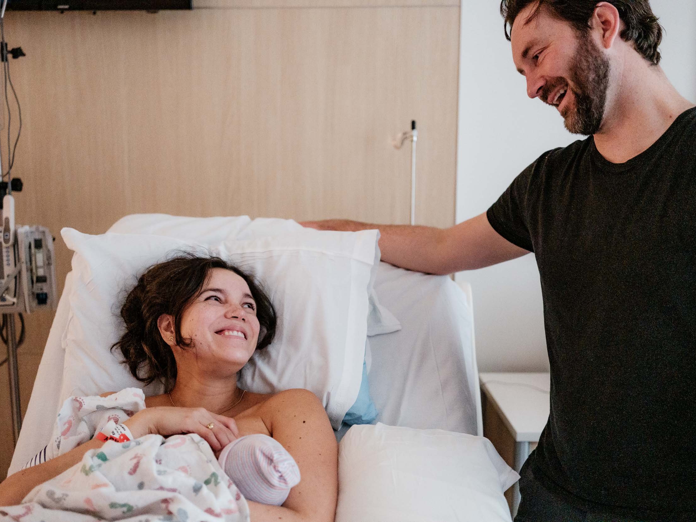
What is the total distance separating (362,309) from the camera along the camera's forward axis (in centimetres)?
152

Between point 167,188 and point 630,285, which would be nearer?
point 630,285

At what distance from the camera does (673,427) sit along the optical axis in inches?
41.2

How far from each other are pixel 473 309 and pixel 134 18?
5.82 feet

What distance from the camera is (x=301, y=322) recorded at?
1470mm

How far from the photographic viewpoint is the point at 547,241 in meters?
1.24

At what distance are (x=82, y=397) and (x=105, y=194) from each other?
136 cm

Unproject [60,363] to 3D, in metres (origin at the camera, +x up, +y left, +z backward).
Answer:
(-0.26, 0.73, -1.51)

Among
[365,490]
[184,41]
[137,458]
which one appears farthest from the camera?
[184,41]

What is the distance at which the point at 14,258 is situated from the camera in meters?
2.03

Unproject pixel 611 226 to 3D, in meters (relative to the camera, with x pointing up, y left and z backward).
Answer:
(0.06, -0.48, -1.10)

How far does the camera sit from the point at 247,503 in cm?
101

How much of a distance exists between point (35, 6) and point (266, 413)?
1883 millimetres

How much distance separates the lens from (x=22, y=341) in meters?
2.48

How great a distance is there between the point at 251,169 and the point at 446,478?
1597mm

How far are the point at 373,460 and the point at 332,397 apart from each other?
0.23 metres

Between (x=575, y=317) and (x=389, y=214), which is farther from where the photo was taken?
(x=389, y=214)

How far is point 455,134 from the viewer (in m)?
2.37

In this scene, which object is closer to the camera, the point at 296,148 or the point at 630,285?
the point at 630,285

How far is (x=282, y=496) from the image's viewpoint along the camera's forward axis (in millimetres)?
1066

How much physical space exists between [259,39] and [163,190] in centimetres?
72

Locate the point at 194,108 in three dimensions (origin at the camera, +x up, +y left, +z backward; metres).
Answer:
(0.61, 0.61, -2.39)

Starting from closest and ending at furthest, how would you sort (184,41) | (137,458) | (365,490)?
(137,458)
(365,490)
(184,41)
